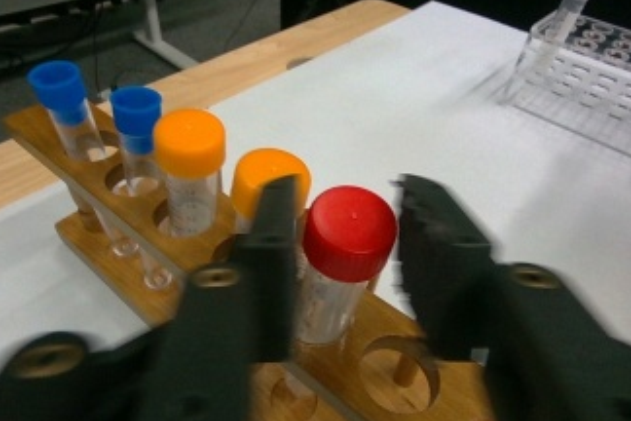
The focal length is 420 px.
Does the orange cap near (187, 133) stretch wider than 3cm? no
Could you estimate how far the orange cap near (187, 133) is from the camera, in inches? 4.8in
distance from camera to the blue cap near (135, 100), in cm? 14.1cm
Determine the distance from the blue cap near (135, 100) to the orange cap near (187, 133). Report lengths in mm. 33mm
